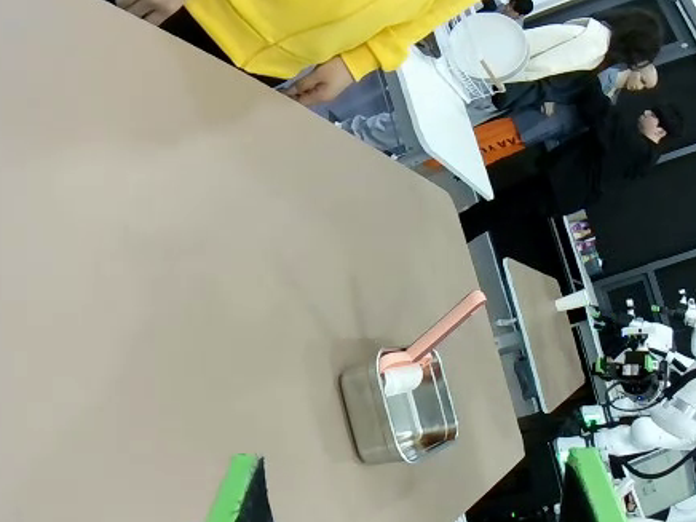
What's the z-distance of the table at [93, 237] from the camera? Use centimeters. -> Around 39.7 centimetres.
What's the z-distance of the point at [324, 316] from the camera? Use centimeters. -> Around 63.2 centimetres.
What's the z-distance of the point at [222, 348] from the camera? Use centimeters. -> Around 47.6 centimetres.
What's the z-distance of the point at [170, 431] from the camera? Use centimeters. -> Around 39.5 centimetres.
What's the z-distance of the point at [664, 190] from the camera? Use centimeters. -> Around 384.2 centimetres.
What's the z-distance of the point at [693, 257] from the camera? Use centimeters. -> Around 375.8 centimetres.
